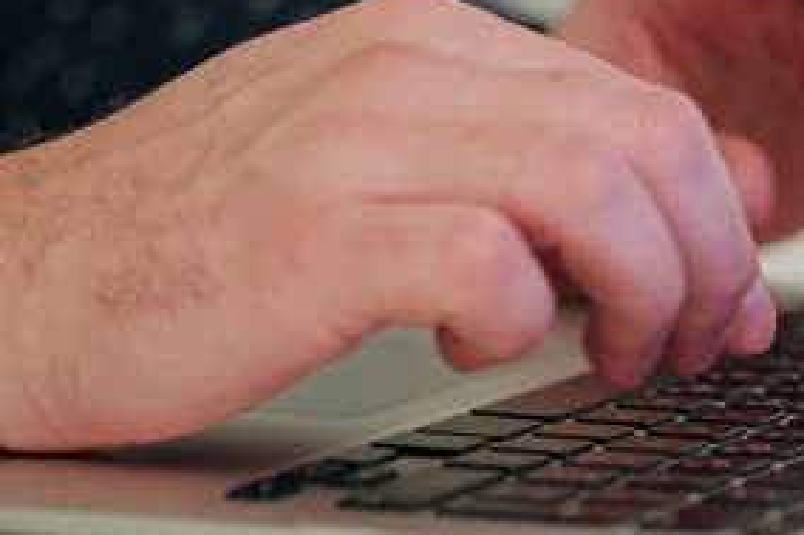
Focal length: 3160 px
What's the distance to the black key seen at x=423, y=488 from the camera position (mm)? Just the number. 596
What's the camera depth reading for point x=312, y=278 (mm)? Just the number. 618
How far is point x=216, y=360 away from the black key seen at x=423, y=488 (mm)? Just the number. 64
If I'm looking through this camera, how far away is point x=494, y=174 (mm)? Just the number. 617
